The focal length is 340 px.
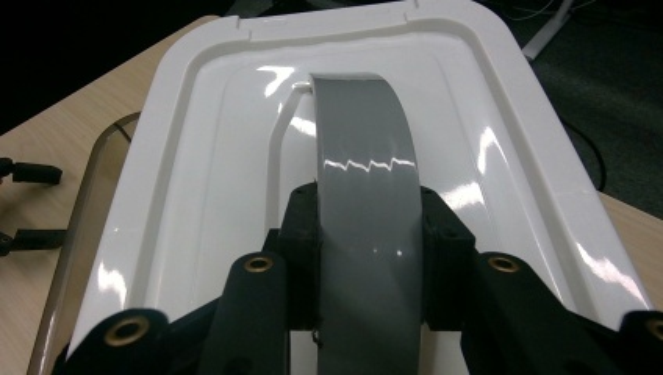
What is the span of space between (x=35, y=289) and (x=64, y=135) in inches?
8.40

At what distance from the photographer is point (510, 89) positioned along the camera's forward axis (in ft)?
0.444

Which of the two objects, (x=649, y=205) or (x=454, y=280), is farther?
(x=649, y=205)

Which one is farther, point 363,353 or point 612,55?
point 612,55

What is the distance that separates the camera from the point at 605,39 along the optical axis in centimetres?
158.6

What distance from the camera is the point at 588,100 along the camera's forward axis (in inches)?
53.66

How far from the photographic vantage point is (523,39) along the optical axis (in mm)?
1581

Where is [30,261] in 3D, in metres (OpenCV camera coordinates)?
(-0.306, 0.076, 0.343)

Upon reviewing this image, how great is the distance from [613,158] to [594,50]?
2.147ft

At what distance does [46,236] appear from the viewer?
33.0 centimetres

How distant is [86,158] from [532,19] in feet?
6.500

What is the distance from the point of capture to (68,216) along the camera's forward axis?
374 mm

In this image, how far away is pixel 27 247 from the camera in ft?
1.059

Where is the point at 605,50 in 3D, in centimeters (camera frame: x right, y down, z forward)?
(125.6, -62.4, 154.1)

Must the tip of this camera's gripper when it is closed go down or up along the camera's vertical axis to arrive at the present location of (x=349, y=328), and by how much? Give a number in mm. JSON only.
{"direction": "down", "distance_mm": 26}

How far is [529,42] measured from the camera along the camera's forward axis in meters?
1.514

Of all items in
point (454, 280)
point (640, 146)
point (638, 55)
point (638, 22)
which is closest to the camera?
point (454, 280)

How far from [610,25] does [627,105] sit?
58.4cm

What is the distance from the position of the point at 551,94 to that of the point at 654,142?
1.263 ft

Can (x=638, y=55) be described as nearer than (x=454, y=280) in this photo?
No

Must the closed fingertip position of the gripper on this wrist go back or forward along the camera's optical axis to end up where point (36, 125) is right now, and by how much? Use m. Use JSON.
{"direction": "forward", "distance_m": 0.341}

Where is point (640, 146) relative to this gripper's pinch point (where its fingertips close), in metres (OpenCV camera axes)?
(1.118, -0.156, 1.117)

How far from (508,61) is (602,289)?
0.342ft

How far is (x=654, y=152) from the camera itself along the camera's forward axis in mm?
1213

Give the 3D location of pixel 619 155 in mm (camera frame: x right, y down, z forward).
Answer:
(1034, -114, 1206)

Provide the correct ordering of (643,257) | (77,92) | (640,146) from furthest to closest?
(640,146) → (77,92) → (643,257)

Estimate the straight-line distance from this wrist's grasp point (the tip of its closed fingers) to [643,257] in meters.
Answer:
0.381
